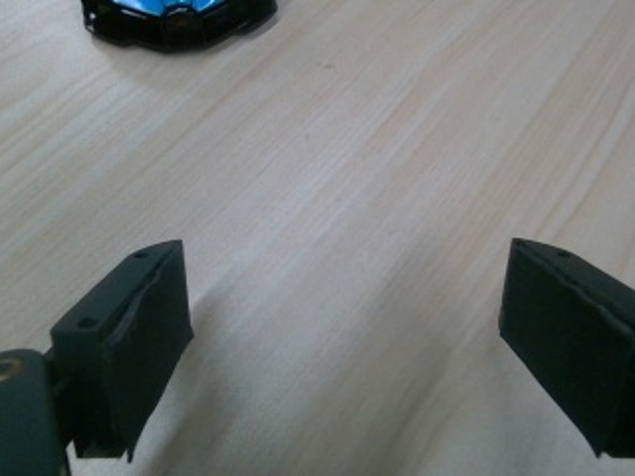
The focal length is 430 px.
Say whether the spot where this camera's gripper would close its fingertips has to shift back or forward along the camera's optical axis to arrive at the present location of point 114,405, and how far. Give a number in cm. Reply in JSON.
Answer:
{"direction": "back", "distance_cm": 5.1}

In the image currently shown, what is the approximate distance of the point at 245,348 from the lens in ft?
0.38

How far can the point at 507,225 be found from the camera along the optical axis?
0.453 feet

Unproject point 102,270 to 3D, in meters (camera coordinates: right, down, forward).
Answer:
(-0.061, 0.009, 0.119)

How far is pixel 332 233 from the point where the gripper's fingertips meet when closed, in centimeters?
2.0

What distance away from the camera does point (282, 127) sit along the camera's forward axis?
5.72 inches

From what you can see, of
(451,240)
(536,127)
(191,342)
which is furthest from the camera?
(536,127)

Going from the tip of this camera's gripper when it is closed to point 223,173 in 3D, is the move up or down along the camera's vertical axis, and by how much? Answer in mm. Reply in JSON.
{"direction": "up", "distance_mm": 28}

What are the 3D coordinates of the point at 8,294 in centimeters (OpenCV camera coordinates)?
(-8.5, 1.6, 11.4)

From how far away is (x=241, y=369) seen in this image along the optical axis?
113 millimetres

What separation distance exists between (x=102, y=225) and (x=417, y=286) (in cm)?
9.5

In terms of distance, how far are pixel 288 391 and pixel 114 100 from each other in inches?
4.38

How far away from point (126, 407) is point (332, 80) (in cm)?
12.7

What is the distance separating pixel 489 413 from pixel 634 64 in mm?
150

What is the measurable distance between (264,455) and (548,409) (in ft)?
0.25

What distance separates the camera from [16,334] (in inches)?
4.35

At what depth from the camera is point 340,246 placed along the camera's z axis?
0.426 ft

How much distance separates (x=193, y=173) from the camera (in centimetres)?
13.5

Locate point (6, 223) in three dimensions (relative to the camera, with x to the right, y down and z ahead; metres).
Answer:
(-0.091, -0.004, 0.122)

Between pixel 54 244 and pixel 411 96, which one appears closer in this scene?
pixel 54 244

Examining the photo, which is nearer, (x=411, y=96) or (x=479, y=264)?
(x=479, y=264)

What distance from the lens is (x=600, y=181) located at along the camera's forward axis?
0.15 metres

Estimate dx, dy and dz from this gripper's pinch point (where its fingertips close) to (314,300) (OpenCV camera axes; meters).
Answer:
(-0.006, 0.010, 0.009)

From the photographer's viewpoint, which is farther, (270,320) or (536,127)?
(536,127)

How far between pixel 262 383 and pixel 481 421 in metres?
0.06

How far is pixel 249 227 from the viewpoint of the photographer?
0.425ft

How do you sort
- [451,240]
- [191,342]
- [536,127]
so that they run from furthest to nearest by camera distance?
[536,127]
[451,240]
[191,342]
